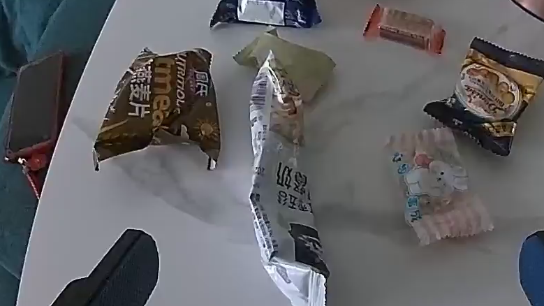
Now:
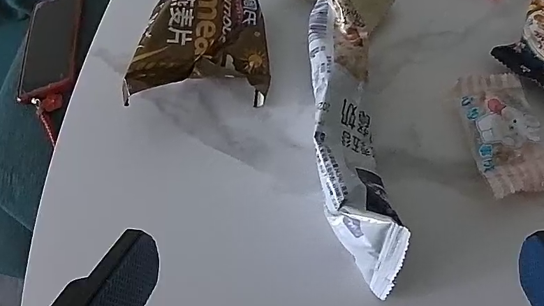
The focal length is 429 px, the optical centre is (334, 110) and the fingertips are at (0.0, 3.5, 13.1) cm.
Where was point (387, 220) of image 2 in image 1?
[309, 269]
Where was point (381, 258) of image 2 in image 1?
[310, 301]
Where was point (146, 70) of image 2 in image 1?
[112, 140]
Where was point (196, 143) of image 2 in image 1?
[160, 202]
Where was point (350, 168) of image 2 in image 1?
[283, 223]
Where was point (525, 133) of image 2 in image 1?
[452, 183]
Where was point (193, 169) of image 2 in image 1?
[157, 224]
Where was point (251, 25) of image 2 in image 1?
[203, 96]
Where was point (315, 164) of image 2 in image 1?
[252, 220]
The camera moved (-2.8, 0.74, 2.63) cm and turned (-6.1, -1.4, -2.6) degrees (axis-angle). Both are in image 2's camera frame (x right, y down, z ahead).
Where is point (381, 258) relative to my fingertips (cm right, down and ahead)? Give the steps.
In image 1: (310, 301)
Lens distortion: too large to triangulate
Depth ≈ 15.8 cm
Right of the camera ≈ 1.8 cm
Down from the camera ≈ 5.7 cm
Offset = (right, down, depth) - fingertips = (1.8, 5.7, 15.8) - (0.0, 3.5, 13.1) = (1.8, 2.2, 2.7) cm
If I closed now, would that point be between the fingertips? no
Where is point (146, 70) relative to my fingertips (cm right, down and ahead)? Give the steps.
In image 1: (112, 140)
Lens distortion: too large to triangulate
Depth ≈ 19.8 cm
Right of the camera ≈ -9.3 cm
Down from the camera ≈ -2.0 cm
Offset = (right, down, depth) - fingertips = (-9.3, -2.0, 19.8) - (0.0, 3.5, 13.1) = (-9.3, -5.5, 6.7) cm
If I closed now, would that point be between the fingertips? no
